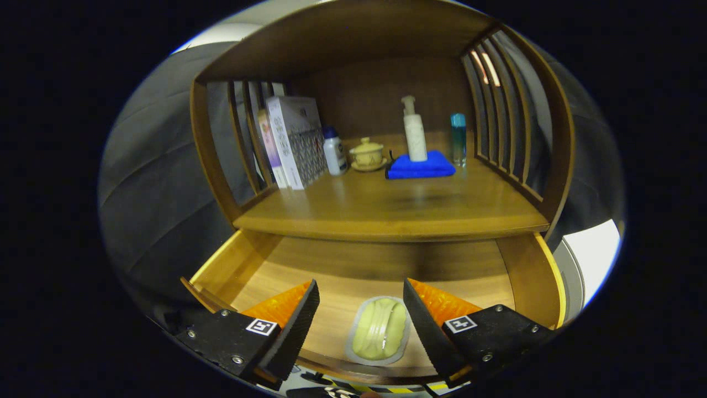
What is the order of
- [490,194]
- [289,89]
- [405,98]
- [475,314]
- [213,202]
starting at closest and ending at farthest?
1. [475,314]
2. [490,194]
3. [405,98]
4. [289,89]
5. [213,202]

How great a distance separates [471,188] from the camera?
0.26m

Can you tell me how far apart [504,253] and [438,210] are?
6.63 inches

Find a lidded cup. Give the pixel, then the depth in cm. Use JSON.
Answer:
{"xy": [367, 153], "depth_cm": 38.6}

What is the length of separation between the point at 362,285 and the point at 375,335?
0.11 meters

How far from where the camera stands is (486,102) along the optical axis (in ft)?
0.81

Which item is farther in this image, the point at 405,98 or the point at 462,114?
the point at 405,98

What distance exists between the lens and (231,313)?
2.42 inches

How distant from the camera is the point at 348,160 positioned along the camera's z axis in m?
0.50

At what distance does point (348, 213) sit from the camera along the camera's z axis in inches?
10.23

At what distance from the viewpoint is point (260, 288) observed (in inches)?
10.77

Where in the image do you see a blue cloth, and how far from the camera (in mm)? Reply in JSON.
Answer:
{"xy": [421, 166], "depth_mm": 342}

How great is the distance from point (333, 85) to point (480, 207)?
1.653 ft

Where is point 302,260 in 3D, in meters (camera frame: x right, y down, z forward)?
(-0.110, 0.123, 0.331)

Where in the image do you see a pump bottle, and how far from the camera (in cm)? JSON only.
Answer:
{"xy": [414, 130], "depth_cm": 36.6}

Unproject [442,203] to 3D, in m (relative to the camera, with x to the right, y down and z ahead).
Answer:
(0.120, -0.005, 0.240)

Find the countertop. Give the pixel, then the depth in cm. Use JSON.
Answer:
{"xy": [386, 208], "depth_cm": 25.5}

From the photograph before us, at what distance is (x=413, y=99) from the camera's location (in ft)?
1.11

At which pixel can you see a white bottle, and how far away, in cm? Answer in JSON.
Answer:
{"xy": [334, 152], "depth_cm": 39.6}

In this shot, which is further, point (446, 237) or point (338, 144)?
point (338, 144)

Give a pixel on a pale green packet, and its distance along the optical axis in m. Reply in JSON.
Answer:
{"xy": [380, 330], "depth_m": 0.156}

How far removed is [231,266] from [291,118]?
0.37 metres

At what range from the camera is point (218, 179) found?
0.26 m
